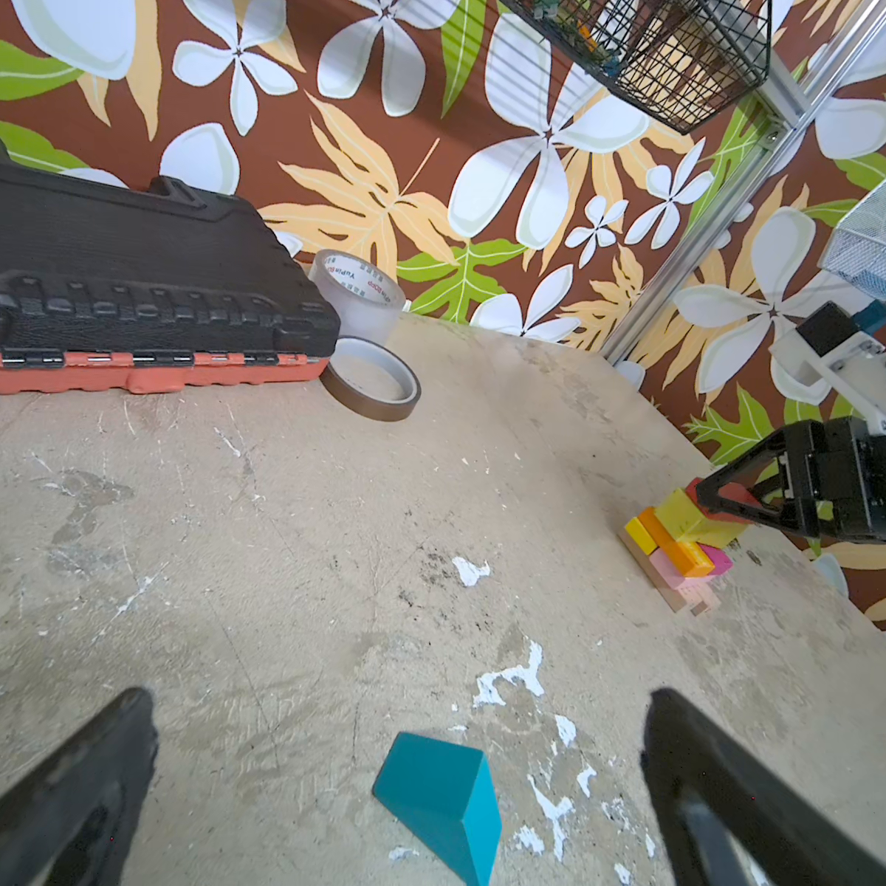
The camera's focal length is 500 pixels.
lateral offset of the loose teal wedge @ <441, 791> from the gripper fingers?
Right: 1.9 cm.
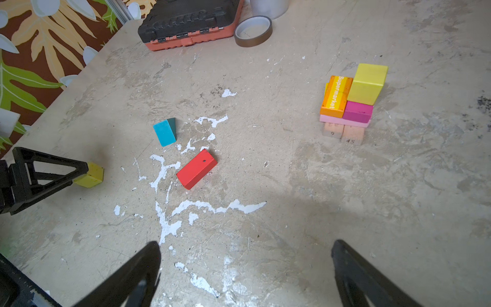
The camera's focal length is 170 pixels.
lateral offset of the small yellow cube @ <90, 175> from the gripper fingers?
Left: 27.0 cm.
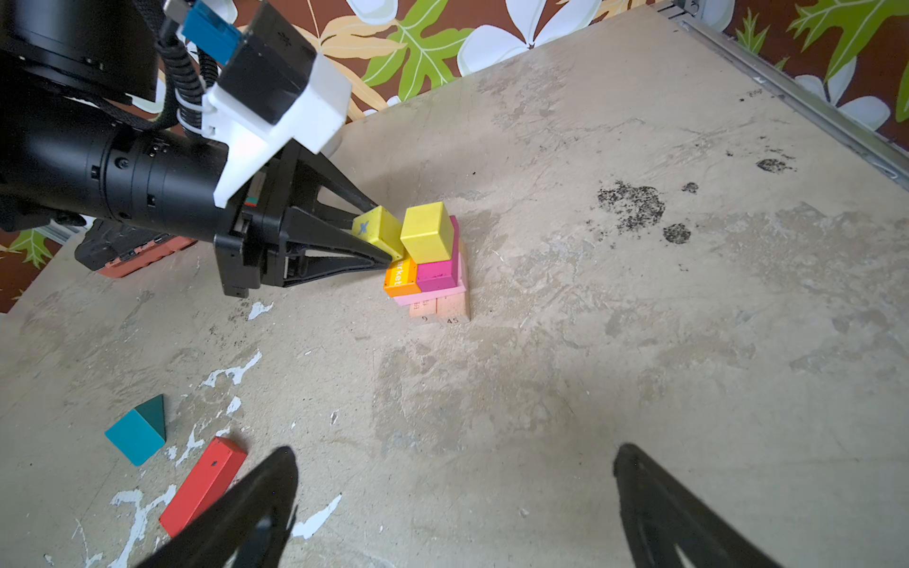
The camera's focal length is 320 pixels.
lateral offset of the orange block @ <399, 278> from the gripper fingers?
Left: 4.0 cm.
